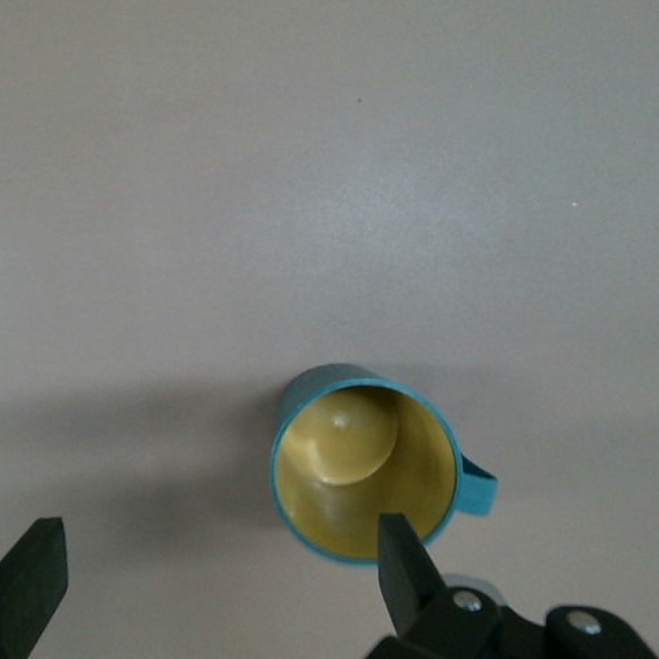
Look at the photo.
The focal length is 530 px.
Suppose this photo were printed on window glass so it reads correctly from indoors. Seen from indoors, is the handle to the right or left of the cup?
Right.
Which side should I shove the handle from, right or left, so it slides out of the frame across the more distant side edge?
Right.
